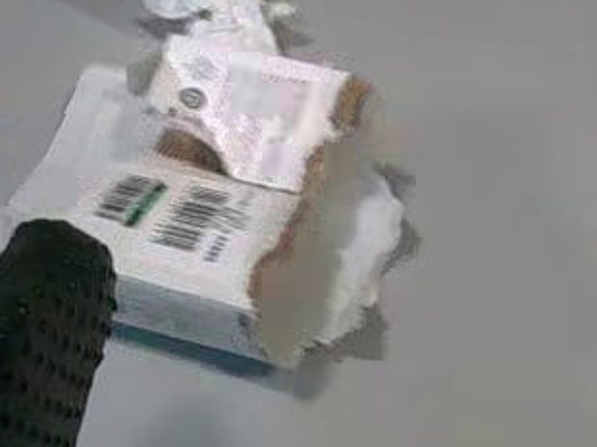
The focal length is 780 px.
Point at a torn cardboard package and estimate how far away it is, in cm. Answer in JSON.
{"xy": [218, 162], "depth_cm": 25.0}
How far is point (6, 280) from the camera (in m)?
0.079
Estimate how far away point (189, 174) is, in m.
0.235
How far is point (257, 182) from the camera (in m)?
0.244
